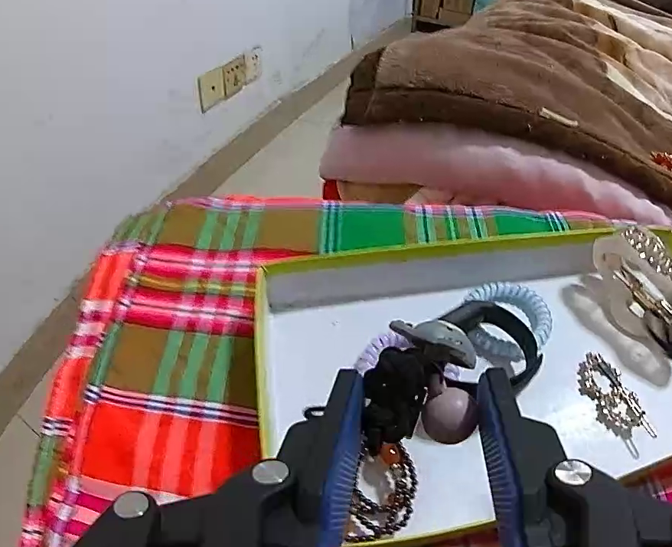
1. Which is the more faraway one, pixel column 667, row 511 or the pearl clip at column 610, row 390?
The pearl clip at column 610, row 390.
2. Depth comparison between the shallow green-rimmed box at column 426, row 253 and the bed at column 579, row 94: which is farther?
The bed.
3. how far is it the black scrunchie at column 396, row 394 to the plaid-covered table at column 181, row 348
About 17.0cm.
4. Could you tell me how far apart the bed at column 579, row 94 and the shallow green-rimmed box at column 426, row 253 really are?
About 35.5cm.
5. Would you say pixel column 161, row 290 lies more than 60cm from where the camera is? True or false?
False.
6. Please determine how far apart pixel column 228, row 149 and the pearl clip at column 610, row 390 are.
About 113.8cm.
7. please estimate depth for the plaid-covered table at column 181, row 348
About 25.1cm.
